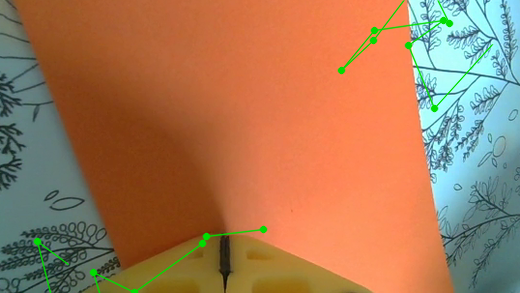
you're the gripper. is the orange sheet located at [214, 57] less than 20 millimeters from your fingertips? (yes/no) no
